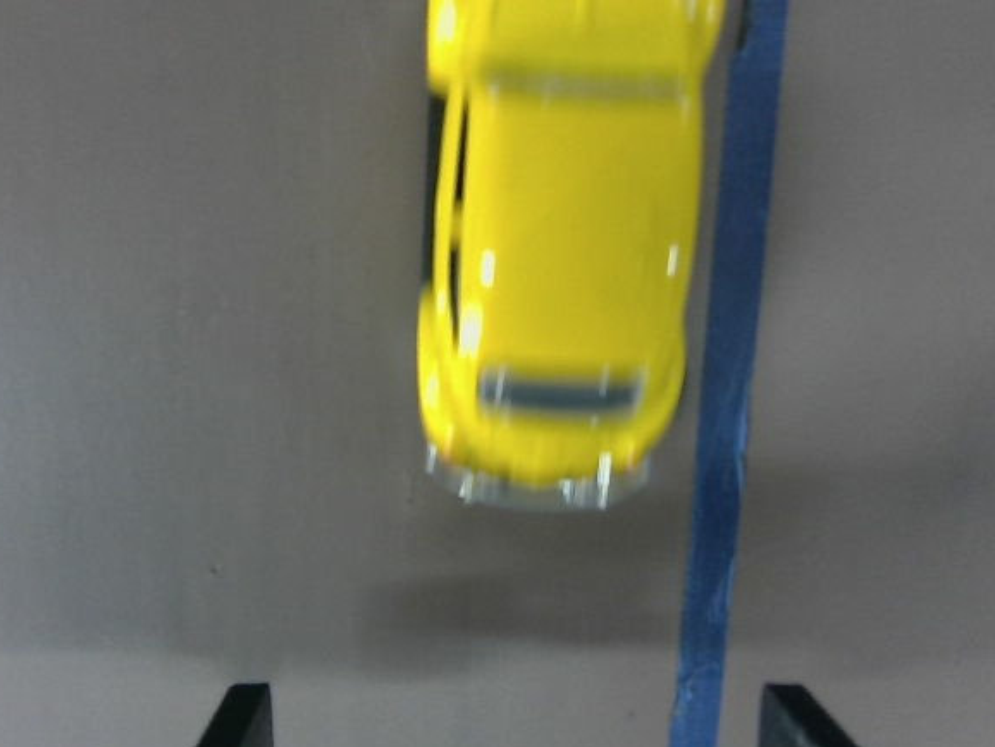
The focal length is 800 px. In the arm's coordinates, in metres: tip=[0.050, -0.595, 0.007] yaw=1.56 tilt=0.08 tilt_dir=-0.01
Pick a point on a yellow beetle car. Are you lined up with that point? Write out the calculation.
Yellow beetle car: at (568, 141)
Where the gripper would land: (506, 674)
Gap right in the image ≈ 0.007 m
Gap up in the image ≈ 0.104 m
Image right, in the arm's axes = (cos(yaw), sin(yaw)) = (cos(1.56), sin(1.56)) = (0.011, 1.000)
Image up, in the arm's axes = (-sin(yaw), cos(yaw)) = (-1.000, 0.011)
Move = gap right × image right + gap up × image up = 0.007 × (0.011, 1.000) + 0.104 × (-1.000, 0.011) = (-0.104, 0.008) m
New position = tip + move = (0.050, -0.595) + (-0.104, 0.008) = (-0.054, -0.587) m
Distance to move = √((-0.104)² + 0.008²) = 0.104 m
Lined up (within 0.02 m)? 0.104 ≥ 0.02, so no
